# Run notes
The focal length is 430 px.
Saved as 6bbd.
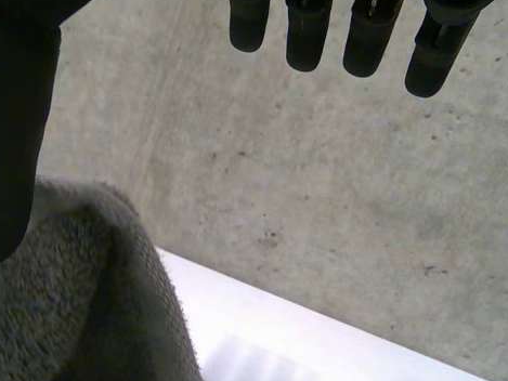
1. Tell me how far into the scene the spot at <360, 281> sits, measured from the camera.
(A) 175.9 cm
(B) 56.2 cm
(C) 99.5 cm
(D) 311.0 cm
B
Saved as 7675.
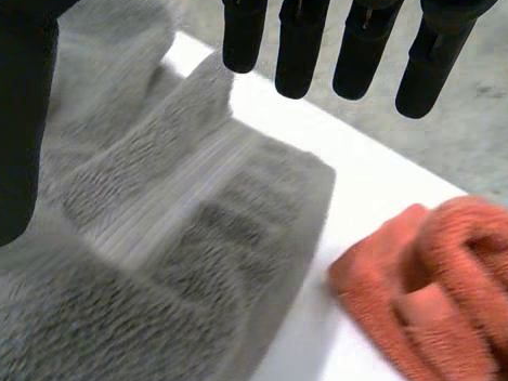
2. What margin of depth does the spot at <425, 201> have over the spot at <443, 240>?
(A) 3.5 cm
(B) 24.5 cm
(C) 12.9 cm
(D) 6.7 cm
B
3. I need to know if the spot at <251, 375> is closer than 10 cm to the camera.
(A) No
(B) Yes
A
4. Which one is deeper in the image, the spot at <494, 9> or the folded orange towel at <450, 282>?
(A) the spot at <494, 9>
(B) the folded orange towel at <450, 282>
A
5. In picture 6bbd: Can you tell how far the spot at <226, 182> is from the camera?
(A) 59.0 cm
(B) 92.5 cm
A
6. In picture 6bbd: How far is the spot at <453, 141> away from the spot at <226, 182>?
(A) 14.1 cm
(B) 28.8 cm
B
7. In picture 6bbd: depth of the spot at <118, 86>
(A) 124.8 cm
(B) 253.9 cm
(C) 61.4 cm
C
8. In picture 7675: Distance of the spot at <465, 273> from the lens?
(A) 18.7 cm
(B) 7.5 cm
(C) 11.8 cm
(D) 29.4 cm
A
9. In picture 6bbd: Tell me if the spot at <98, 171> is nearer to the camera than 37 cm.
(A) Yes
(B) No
B
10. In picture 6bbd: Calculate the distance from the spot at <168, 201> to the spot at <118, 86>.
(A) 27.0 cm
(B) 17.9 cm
B
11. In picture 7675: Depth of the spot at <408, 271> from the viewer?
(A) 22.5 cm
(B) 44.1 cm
A
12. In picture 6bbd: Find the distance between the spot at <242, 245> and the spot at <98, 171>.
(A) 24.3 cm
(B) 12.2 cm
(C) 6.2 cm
A
